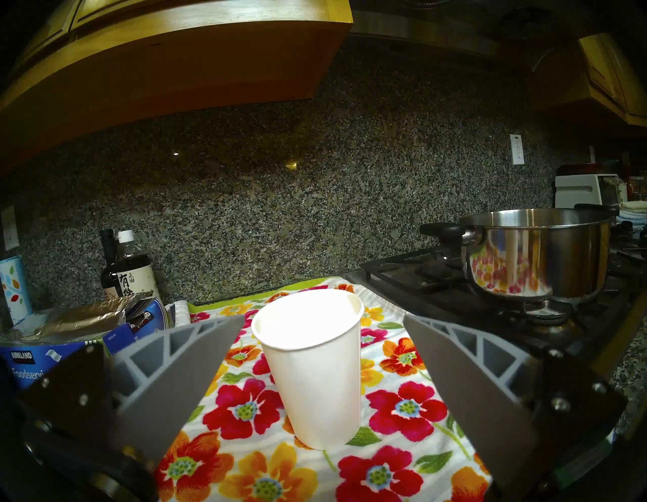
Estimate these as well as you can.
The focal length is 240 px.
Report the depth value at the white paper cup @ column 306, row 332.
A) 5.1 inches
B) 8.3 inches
B

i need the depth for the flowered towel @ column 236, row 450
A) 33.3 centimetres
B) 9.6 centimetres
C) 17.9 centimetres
C

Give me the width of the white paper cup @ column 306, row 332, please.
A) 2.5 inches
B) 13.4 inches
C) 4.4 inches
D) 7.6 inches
A

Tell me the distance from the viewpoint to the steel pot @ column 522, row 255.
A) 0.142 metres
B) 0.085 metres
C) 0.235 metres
C

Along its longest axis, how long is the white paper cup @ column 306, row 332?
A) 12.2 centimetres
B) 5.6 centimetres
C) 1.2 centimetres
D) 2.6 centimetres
A

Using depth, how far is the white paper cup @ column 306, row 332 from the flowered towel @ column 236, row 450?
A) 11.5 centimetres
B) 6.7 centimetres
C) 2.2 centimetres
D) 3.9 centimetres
A

